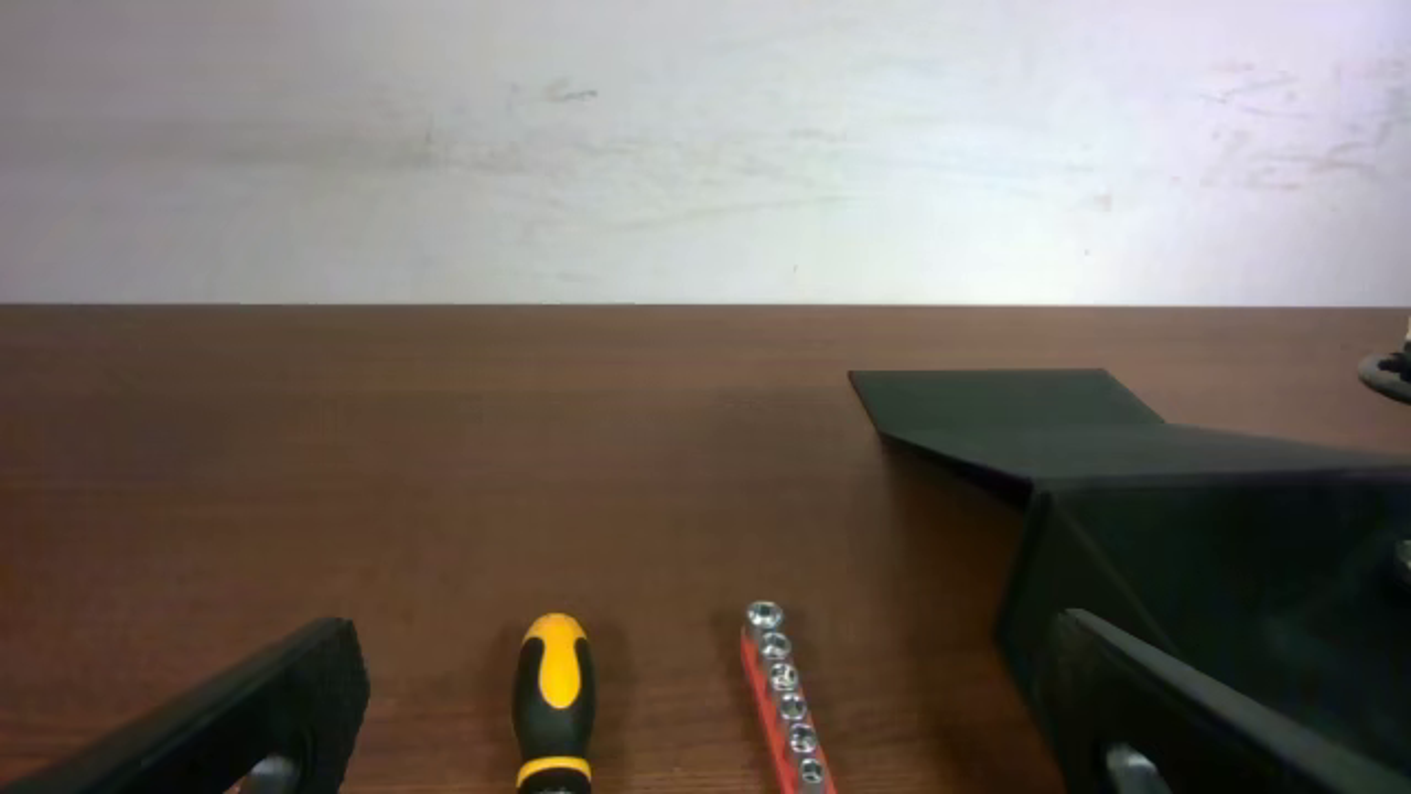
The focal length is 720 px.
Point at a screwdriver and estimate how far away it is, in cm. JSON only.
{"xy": [556, 698], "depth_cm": 24.8}
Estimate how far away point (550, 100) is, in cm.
52.9
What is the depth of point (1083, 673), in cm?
8.6
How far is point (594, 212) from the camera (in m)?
0.575
